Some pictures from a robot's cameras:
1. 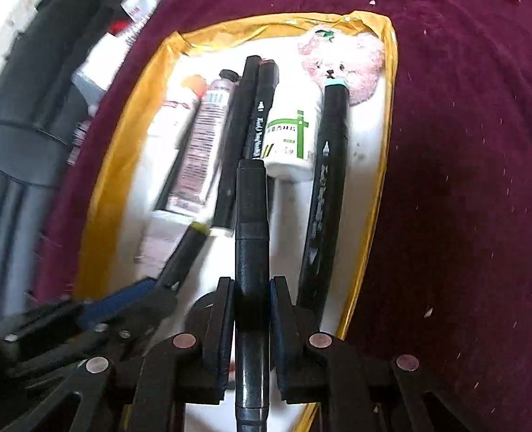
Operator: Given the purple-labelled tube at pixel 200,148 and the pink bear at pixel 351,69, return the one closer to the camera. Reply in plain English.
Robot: Going with the pink bear.
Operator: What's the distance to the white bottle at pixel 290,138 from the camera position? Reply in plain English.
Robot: I'd say 5.8 in.
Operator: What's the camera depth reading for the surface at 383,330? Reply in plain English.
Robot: Depth: 5.4 in.
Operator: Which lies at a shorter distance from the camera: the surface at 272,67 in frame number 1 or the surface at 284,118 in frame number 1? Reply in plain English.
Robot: Looks like the surface at 284,118 in frame number 1.
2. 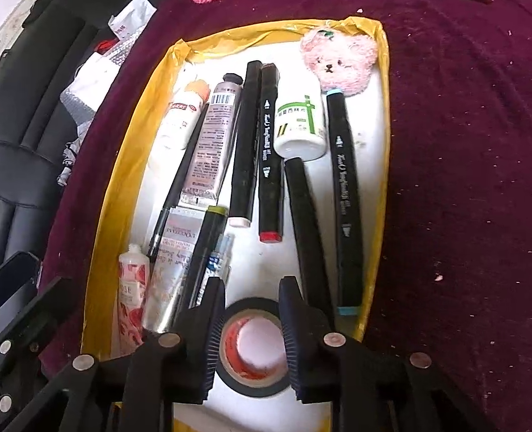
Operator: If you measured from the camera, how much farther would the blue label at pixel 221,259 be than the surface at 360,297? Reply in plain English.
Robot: 1.7 in more distance.
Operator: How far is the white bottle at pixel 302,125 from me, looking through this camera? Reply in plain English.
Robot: It's 6.3 in away.
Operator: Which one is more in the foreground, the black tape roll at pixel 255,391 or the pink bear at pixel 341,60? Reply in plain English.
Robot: It looks like the black tape roll is nearer.
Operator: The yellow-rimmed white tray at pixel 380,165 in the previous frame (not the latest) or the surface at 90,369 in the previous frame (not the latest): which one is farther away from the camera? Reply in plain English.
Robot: The yellow-rimmed white tray at pixel 380,165 in the previous frame (not the latest), it's more distant.
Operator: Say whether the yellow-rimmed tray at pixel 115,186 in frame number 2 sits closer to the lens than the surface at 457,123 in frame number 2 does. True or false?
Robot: false
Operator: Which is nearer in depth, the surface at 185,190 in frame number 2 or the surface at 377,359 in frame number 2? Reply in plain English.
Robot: The surface at 377,359 in frame number 2 is nearer.
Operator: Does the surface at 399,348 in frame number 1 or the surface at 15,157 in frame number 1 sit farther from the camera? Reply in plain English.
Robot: Probably the surface at 15,157 in frame number 1.
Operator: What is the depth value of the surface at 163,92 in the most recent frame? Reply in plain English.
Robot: About 8.7 in.
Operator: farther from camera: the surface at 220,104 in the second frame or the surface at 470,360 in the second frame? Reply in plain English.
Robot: The surface at 220,104 in the second frame.
